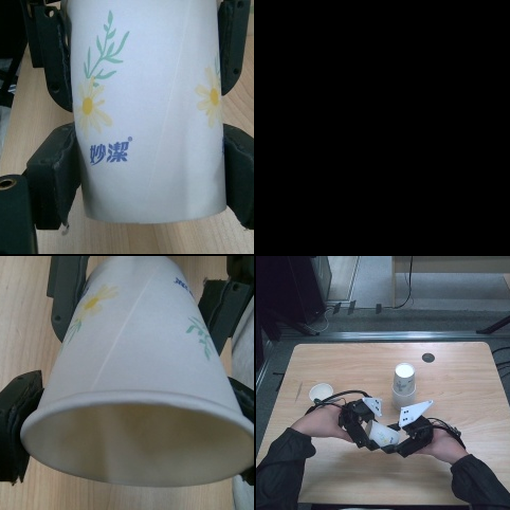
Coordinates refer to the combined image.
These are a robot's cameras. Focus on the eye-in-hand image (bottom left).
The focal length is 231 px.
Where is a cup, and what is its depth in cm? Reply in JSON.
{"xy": [139, 362], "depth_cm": 5.2}
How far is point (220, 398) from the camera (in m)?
0.054
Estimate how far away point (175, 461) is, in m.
0.088
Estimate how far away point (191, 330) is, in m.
0.064
